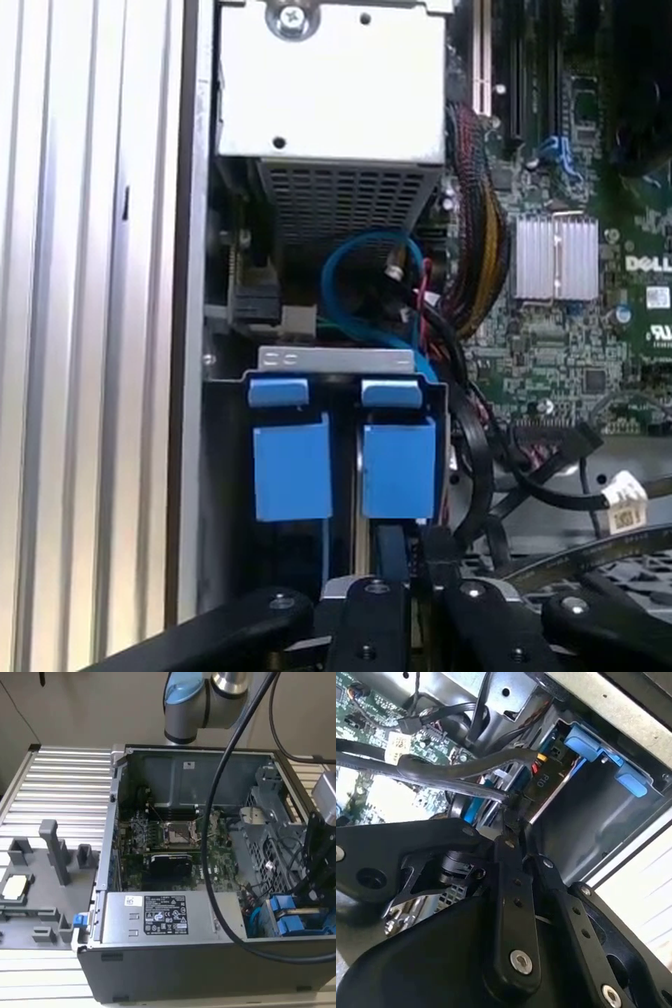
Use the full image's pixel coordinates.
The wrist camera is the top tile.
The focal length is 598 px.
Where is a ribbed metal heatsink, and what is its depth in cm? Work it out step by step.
Pixel: (555, 255)
Edge pixels: (556, 216), (556, 299)
Size in pixels = 299 - 216 = 83 px
True size ≈ 4.3 cm
Depth = focal length * true size / size in pixels = 598 * 4.3 / 83 = 31.0 cm
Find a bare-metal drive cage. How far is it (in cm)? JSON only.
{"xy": [335, 360], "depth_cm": 16.9}
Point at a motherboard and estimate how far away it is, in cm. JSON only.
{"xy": [635, 300], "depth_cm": 31.5}
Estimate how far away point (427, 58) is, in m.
0.165
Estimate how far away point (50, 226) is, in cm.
31.7
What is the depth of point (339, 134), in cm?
16.1
